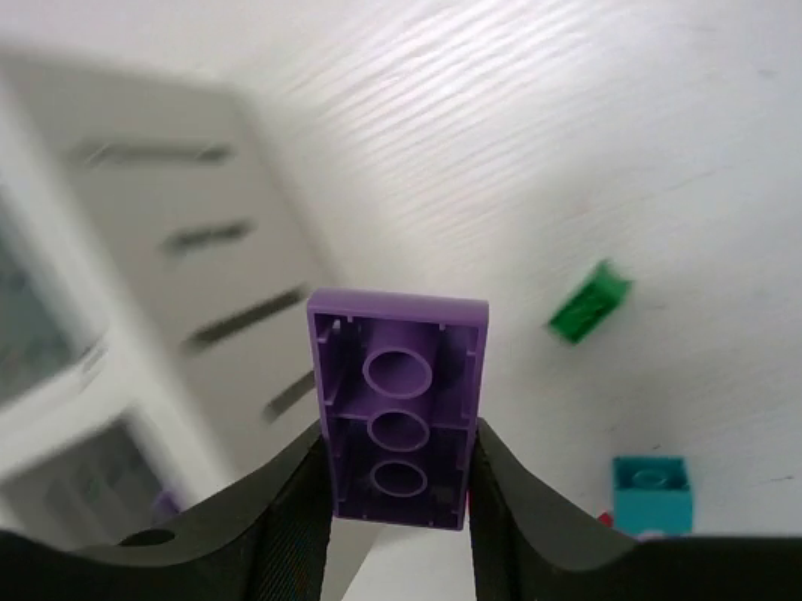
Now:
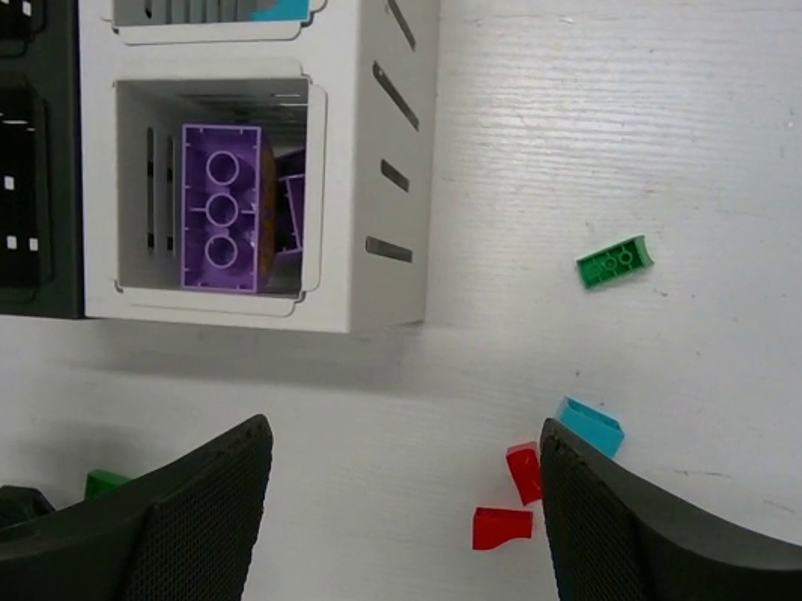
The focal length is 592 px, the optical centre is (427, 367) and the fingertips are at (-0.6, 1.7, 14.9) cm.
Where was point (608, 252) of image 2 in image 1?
[574, 300]
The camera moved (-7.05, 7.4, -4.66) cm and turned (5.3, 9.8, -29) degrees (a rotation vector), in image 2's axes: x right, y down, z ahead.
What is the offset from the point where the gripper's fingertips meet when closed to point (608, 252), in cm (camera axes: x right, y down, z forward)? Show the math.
In image 1: (574, 300)
Lens distortion: small
Corrected for the turn = (574, 300) rotated by (-5.3, -9.8, 29) degrees = (474, 406)
Disparity in y = 406 - 252 = 154 px
Pixels from centre = 406 - 367 = 39 px
Depth = (focal length * move down - pixels from centre * move ahead) / disparity = (592 * 7.4 - 39 * (-4.66)) / 154 = (4380.8 - (-181.74)) / 154 = 4562.54 / 154 = 29.6 cm
Right of the camera = (x - centre x) * depth / focal length = (608 - 427) * 29.6 / 592 = 9.1 cm
Down from the camera = (y - centre y) * depth / focal length = (252 - 367) * 29.6 / 592 = -5.8 cm
Offset = (right, down, depth) - fingertips = (9.1, -5.8, 29.6) - (-0.6, 1.7, 14.9) = (9.7, -7.5, 14.7) cm
Would the fingertips close on that exact spot? no
